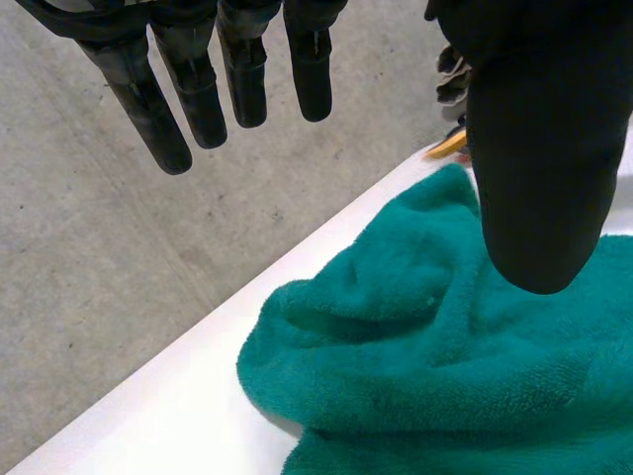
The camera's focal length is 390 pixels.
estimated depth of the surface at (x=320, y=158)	33.5 in
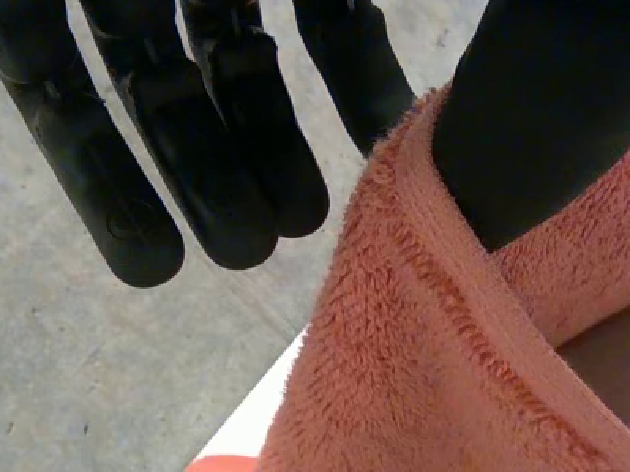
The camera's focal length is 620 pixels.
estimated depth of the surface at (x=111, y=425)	22.9 in
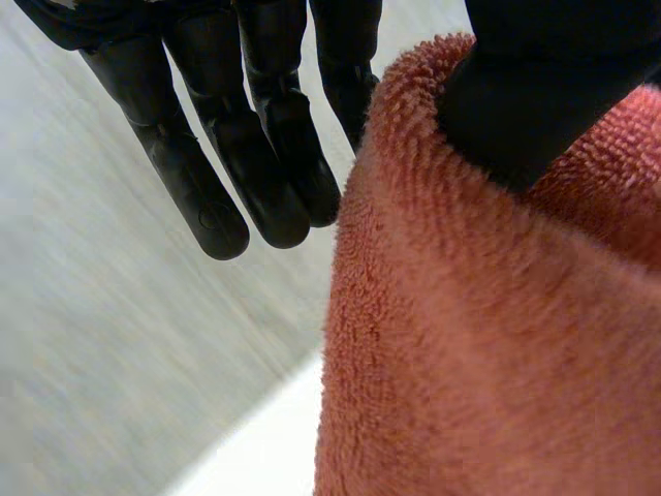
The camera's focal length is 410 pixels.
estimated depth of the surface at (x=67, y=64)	22.4 in
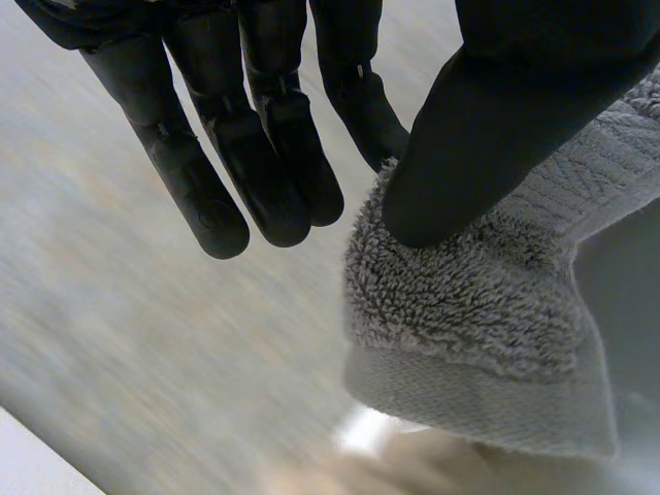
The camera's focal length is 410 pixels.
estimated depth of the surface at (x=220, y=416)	20.4 in
